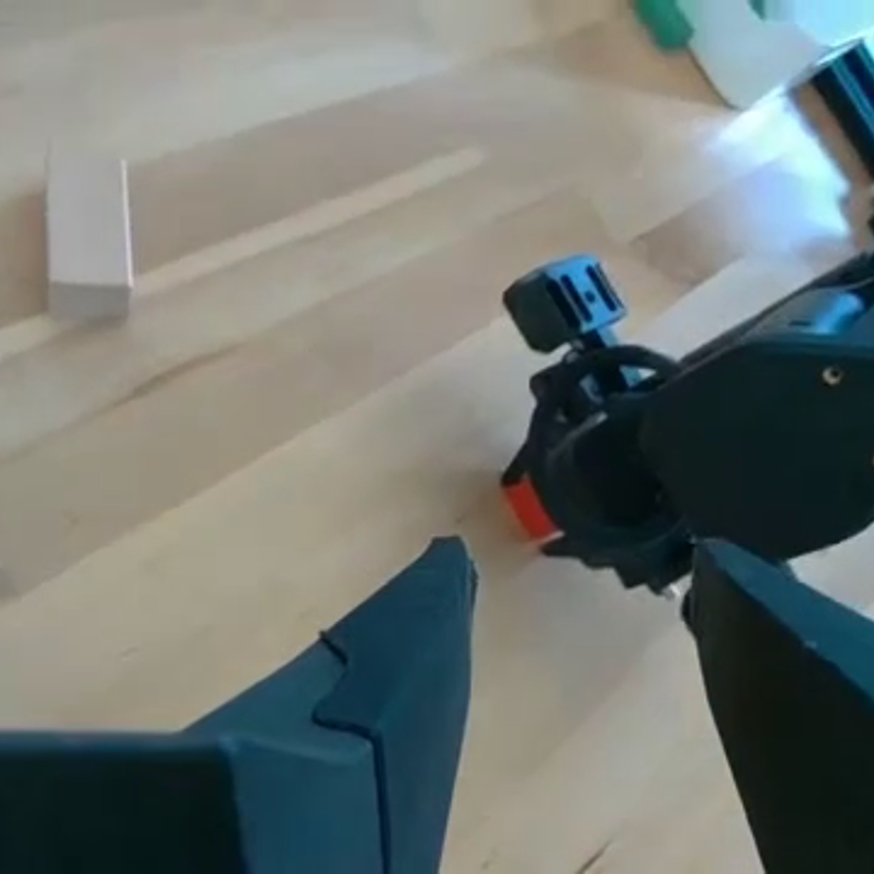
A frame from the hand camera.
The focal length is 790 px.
Query: If I'm looking through this camera, how far away is the wood block at (88, 253), in m?
Result: 0.300m.
Query: What's the span of the wood block at (88, 253) along its longest direction, in m?
Result: 0.064m.
